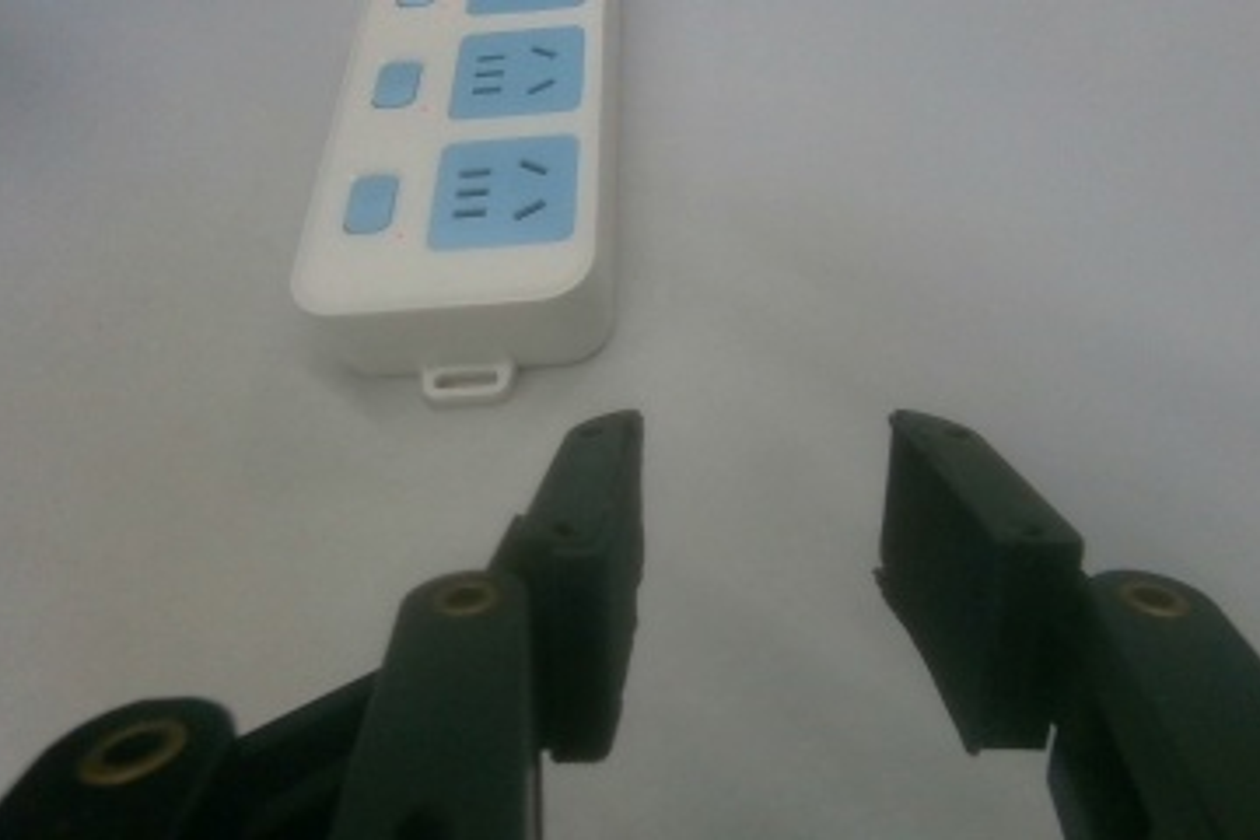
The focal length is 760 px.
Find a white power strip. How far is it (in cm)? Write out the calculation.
Location: (456, 250)
Endpoints: (311, 196), (609, 203)
Span in the image = sqrt((609 - 311)**2 + (203 - 196)**2) = 298 px
Physical span ~ 7.4 cm
Distance = focal length * physical span / span in the image = 760 * 7.4 / 298 = 18.9 cm
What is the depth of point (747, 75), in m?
0.238
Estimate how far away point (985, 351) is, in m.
0.187
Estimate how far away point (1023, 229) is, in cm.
20.4
